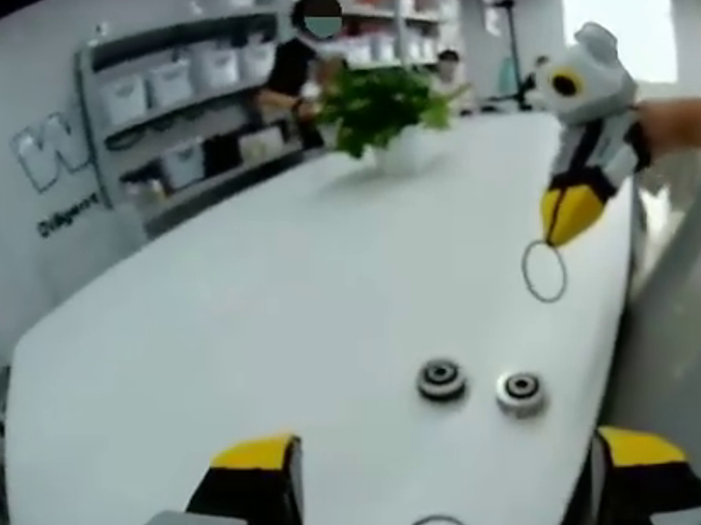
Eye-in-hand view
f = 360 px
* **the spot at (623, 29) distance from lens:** 3.02 m
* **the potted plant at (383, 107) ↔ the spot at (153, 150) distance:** 2.20 m
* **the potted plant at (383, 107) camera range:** 0.83 m
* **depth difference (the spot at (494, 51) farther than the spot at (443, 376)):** 3.91 m
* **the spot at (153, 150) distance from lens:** 2.31 m
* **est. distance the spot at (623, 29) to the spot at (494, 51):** 1.91 m
